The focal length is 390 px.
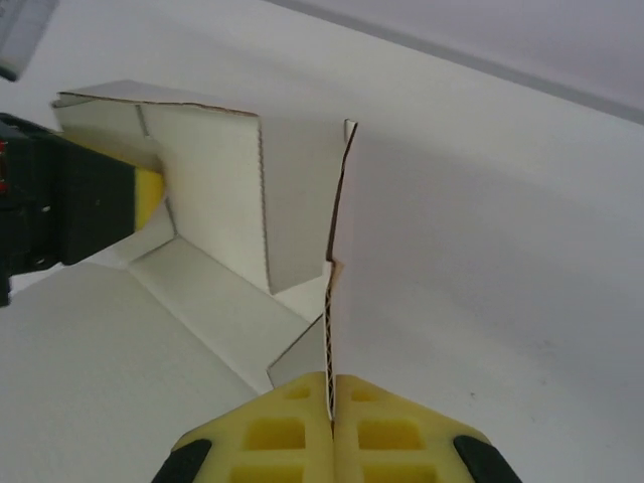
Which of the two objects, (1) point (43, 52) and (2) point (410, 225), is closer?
(2) point (410, 225)

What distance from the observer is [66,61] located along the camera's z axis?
0.470 m

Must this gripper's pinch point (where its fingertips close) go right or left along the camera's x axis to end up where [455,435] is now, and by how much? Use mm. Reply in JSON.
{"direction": "right", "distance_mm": 21}

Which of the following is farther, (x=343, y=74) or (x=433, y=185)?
(x=343, y=74)

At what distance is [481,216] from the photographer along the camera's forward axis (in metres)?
0.351

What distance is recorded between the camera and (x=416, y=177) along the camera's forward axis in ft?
1.224

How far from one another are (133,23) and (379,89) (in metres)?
0.333

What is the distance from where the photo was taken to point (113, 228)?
0.191 m

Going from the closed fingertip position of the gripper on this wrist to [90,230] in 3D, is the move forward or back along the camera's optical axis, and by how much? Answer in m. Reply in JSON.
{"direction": "forward", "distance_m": 0.084}

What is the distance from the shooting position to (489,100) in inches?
16.26

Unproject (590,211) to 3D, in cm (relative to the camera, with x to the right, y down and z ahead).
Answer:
(23.9, -2.6, 34.9)

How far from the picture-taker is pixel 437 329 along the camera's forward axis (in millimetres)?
308

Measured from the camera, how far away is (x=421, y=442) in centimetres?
6.5

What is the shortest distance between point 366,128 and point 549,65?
20.6 cm

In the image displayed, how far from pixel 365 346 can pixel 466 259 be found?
4.51 inches

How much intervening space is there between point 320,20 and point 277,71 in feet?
0.336

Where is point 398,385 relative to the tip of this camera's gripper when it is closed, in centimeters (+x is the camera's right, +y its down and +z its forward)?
(5.5, 7.2, 19.7)

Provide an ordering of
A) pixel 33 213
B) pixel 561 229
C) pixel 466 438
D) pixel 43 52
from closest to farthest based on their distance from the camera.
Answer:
pixel 466 438 < pixel 33 213 < pixel 561 229 < pixel 43 52

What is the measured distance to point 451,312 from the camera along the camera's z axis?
1.029 feet

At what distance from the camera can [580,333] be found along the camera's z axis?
0.992ft

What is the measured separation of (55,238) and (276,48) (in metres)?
0.378

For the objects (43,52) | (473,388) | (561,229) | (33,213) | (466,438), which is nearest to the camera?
(466,438)

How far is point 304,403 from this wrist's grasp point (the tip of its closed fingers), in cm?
1.6

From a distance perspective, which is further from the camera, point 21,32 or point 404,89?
point 21,32

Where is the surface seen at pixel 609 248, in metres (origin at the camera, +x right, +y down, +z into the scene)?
(0.244, 0.006, 0.333)

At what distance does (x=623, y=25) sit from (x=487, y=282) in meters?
0.265

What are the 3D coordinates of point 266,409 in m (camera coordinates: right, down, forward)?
(-0.011, 0.032, 0.075)
